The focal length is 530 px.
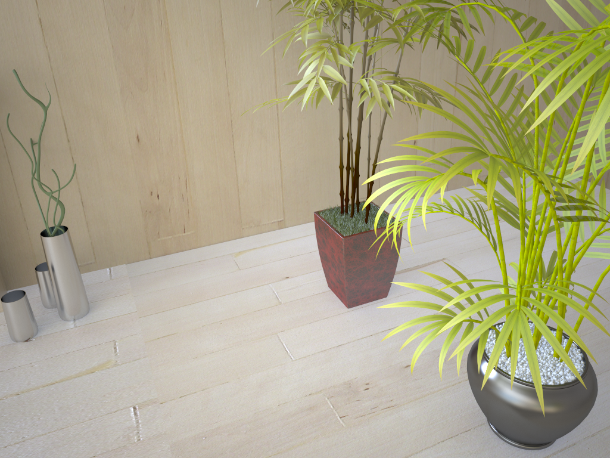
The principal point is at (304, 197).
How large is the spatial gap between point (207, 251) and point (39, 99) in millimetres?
772

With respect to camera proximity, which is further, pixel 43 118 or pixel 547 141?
pixel 43 118

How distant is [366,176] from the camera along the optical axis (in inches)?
87.9

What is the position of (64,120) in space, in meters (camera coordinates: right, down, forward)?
(-0.77, -0.24, 1.68)

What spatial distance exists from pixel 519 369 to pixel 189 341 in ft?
2.91

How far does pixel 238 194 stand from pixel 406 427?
43.1 inches

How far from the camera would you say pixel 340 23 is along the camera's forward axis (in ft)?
4.62

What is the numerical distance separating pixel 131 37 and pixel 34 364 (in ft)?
3.31

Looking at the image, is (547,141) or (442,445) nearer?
(547,141)

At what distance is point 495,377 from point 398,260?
83 cm

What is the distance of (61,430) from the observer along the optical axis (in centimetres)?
123

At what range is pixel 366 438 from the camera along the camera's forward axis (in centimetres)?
118

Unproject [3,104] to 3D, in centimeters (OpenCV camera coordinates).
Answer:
(-92, -28, 160)

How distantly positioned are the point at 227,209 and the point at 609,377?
52.6 inches

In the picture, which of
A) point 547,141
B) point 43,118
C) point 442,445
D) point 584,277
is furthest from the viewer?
point 584,277

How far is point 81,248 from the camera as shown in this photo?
185cm

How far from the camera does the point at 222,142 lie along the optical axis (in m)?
1.92

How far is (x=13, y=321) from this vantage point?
151 cm

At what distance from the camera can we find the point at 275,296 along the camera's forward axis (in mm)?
1706

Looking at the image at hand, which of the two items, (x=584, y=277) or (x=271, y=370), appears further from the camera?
(x=584, y=277)

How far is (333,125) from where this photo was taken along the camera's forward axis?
6.83 feet

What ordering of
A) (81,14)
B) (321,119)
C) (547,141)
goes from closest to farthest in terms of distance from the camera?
(547,141)
(81,14)
(321,119)

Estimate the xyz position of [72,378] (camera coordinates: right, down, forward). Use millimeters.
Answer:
(-611, 478, 1388)
